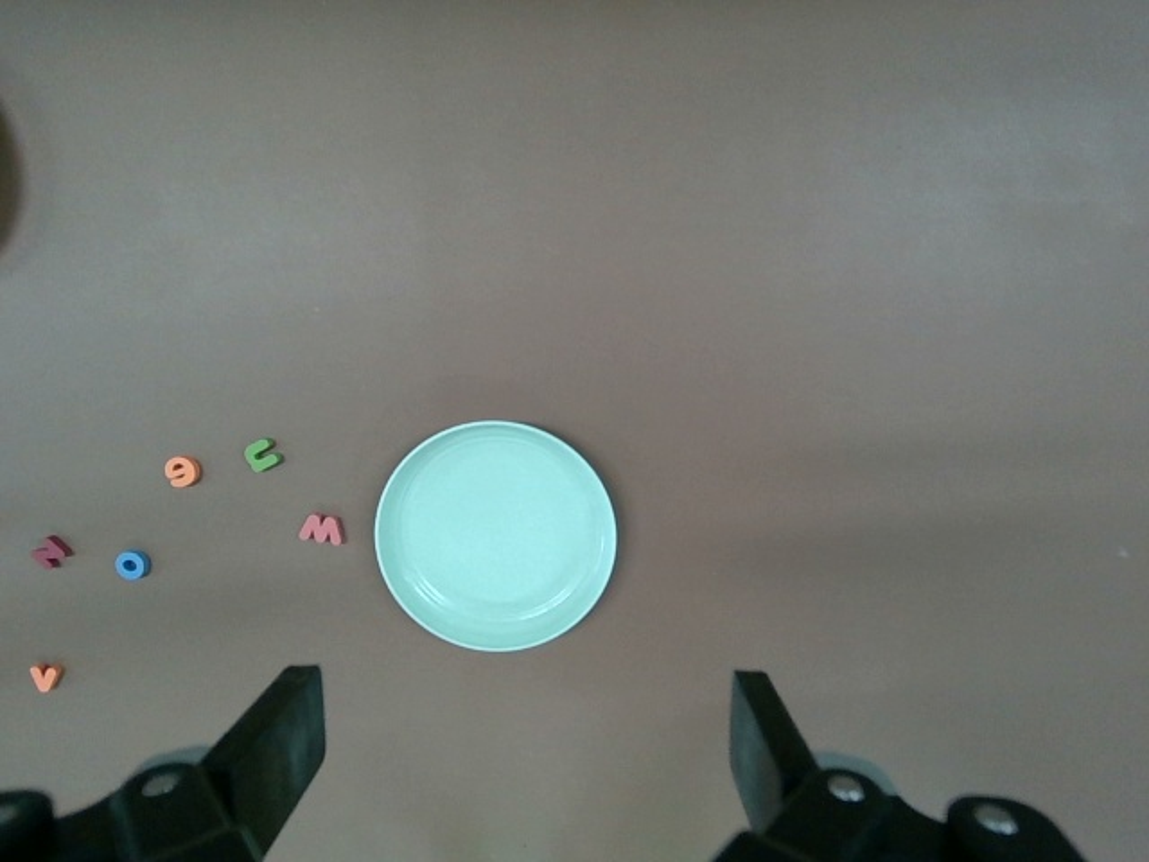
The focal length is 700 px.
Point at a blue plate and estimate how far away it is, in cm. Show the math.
Location: (496, 534)
Edge pixels: (411, 452), (579, 619)
Apparent size = √((579 - 411)² + (619 - 452)²) = 237 px
Actual size ≈ 19.9 cm
Depth = focal length · actual size / apparent size = 700 · 19.9 / 237 = 58.8 cm
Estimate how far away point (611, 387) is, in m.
0.571
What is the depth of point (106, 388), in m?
0.577
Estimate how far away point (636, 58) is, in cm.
52.7
